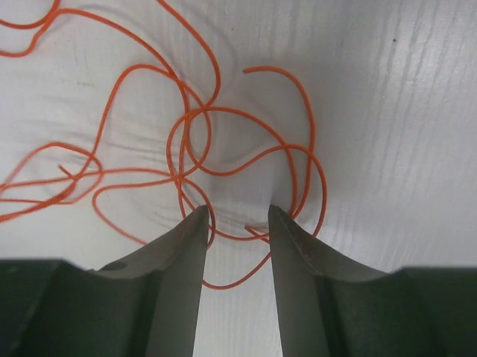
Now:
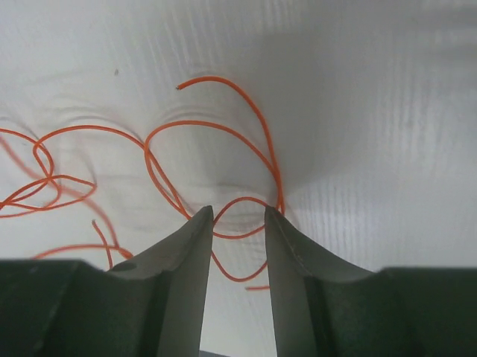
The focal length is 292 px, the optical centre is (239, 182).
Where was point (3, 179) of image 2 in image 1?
[40, 187]
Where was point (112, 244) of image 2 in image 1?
hidden
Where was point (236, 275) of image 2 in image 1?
hidden
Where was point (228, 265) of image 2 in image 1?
hidden
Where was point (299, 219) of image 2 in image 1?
hidden
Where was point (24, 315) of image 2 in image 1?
on the gripper
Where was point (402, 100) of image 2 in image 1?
out of view
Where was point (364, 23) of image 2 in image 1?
out of view
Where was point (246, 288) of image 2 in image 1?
hidden
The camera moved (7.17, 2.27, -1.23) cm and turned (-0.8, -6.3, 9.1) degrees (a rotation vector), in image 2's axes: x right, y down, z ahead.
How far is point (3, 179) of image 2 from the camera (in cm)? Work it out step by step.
In image 1: (40, 187)
Lens distortion: small
Corrected for the turn = (40, 187) rotated by (0.8, 6.3, -9.1) degrees = (87, 210)
Disparity in x = 87 - 3 = 84 px
Pixels from centre = 87 - 239 = -152 px
Depth = (focal length * move right - pixels from centre * move ahead) / disparity = (292 * 7.17 - (-152) * (-1.23)) / 84 = (2093.64 - 186.96) / 84 = 1906.68 / 84 = 22.7 cm
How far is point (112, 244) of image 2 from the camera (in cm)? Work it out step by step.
In image 1: hidden, so can't triangulate
Depth by eye: about 22.9 cm
